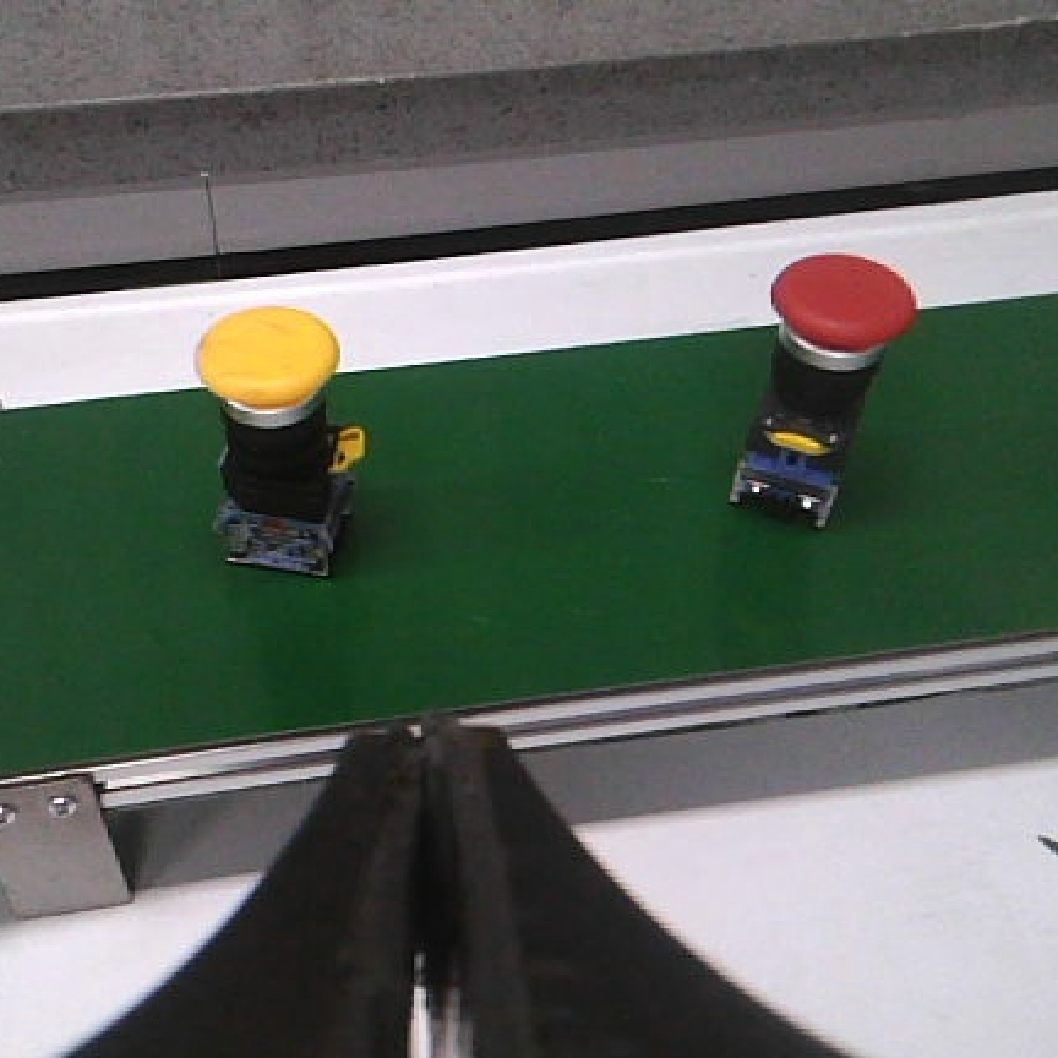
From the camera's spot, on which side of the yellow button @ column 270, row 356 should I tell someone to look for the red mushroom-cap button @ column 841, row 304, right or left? right
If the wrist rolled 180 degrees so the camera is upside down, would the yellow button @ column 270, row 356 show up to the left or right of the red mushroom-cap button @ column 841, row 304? right
